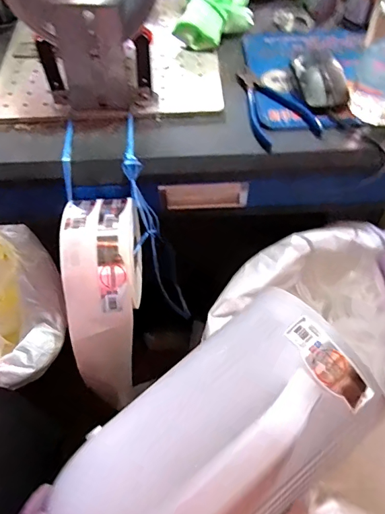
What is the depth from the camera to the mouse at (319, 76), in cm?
54.6
